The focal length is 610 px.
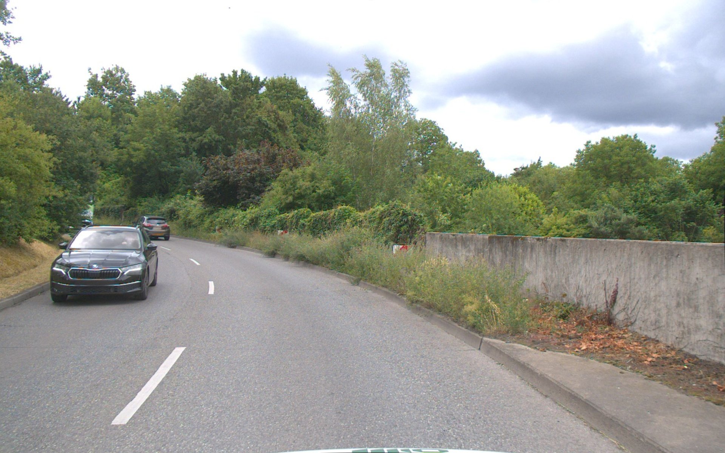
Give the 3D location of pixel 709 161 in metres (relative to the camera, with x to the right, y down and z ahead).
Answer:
(33.00, -5.72, 59.02)

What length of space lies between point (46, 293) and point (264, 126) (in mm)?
43091

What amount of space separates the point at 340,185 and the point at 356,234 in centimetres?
1734

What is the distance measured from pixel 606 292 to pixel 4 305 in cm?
1034

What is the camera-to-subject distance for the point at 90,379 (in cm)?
624

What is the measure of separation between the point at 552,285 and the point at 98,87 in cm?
8008

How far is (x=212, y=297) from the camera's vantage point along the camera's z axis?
13.2 m

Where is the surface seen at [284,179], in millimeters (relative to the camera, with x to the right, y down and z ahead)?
(-4679, -2324, 34007)

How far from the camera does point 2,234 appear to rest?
18363 millimetres

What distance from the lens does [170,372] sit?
6454 millimetres

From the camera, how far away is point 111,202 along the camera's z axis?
57.2 meters

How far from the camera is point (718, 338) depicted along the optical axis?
19.5ft

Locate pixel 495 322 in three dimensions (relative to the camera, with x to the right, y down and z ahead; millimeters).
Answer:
(1643, 1229, 7907)

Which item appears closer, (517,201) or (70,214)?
(70,214)

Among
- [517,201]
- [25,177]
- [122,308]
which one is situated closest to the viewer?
[122,308]

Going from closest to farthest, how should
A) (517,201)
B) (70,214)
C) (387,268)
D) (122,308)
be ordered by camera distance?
(122,308), (387,268), (70,214), (517,201)

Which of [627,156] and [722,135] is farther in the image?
[627,156]

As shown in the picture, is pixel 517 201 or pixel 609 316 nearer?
pixel 609 316

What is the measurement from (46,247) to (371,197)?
1772 cm

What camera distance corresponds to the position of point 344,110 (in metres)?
37.0

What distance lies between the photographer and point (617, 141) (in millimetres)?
78301

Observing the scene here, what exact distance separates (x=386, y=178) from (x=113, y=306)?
2466 cm

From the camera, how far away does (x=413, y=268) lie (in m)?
12.5
